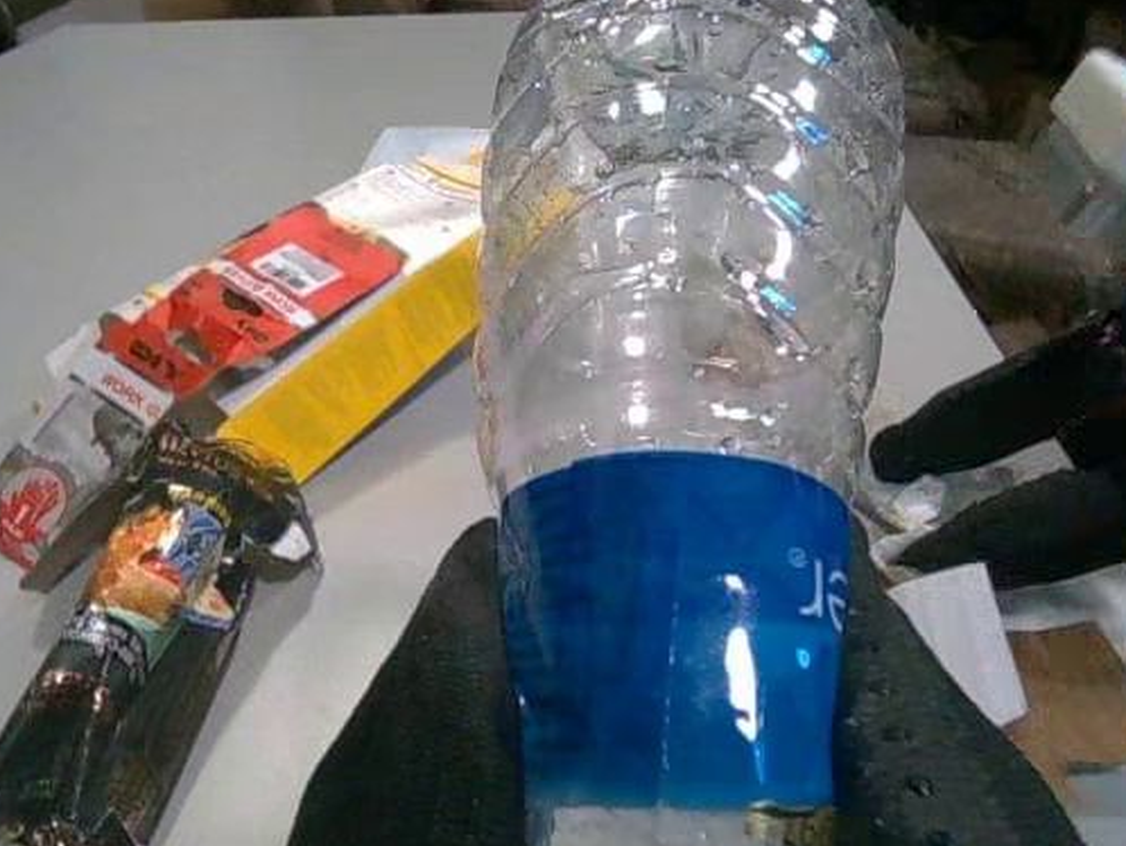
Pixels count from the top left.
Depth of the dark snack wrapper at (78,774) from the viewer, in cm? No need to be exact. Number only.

19

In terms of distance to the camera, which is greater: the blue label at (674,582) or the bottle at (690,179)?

bottle

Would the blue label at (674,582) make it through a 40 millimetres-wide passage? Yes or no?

Yes.

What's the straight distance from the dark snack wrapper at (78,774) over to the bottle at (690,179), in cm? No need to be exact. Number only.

18

